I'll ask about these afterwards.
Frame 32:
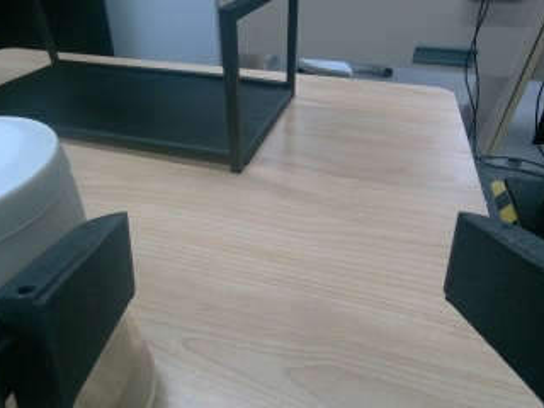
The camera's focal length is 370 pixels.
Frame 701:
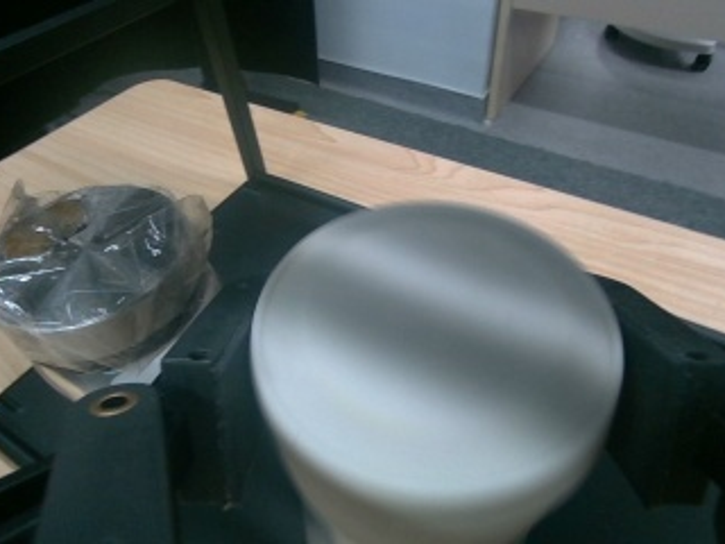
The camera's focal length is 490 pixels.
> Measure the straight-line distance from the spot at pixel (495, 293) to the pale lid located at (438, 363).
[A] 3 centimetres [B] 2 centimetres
[B]
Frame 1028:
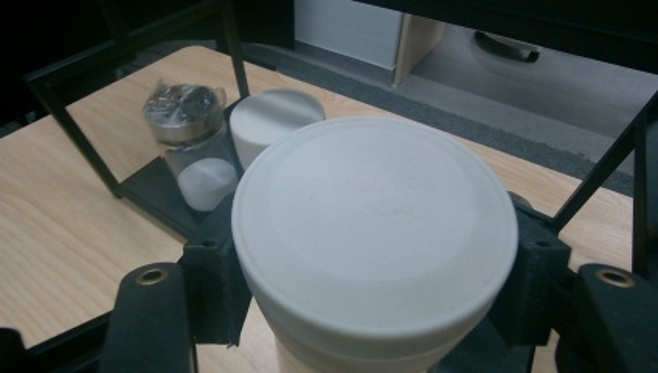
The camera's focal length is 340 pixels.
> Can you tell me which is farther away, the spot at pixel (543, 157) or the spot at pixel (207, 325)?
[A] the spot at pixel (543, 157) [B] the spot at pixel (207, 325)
[A]
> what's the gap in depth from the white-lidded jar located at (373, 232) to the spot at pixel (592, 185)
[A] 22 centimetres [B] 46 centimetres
[A]
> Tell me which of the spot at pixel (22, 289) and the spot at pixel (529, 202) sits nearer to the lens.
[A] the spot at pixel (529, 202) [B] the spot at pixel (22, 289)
[B]
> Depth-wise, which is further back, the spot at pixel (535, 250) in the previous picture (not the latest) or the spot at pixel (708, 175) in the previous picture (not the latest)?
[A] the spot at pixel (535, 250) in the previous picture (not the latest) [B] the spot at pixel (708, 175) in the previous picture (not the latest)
[B]
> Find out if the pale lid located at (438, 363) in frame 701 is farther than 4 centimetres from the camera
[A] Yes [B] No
[A]
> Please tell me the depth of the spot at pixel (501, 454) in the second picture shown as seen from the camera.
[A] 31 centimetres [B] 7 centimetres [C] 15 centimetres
[B]
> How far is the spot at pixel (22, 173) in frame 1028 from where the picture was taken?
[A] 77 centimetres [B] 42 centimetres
[B]
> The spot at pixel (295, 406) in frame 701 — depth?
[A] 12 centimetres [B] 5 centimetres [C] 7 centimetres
[C]
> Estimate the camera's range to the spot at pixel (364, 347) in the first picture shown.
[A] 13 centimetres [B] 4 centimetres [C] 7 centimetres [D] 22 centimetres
[D]
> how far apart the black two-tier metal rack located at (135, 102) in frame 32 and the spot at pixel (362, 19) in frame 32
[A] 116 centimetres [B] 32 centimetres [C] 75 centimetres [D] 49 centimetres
[A]
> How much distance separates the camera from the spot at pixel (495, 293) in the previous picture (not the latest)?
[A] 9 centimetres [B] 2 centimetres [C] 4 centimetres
[A]
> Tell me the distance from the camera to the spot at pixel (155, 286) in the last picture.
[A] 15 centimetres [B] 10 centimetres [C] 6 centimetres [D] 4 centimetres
[C]
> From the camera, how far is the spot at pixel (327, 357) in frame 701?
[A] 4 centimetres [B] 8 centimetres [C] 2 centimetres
[B]
